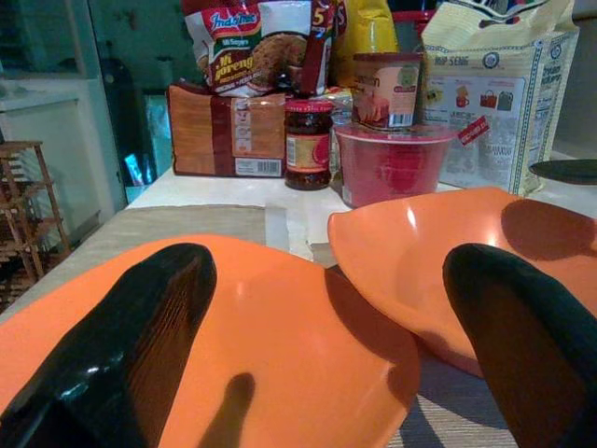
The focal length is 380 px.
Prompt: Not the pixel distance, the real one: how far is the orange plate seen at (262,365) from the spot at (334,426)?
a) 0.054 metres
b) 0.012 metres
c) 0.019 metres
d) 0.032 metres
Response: a) 0.054 metres

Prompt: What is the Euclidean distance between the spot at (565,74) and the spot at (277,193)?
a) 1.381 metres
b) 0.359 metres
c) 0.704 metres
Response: b) 0.359 metres

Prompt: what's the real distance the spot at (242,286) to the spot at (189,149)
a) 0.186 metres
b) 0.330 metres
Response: b) 0.330 metres

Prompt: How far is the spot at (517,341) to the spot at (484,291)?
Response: 0.014 metres

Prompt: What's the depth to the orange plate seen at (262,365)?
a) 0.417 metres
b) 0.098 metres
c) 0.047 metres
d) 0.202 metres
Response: d) 0.202 metres

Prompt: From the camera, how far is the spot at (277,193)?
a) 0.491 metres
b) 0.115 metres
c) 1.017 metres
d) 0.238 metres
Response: a) 0.491 metres

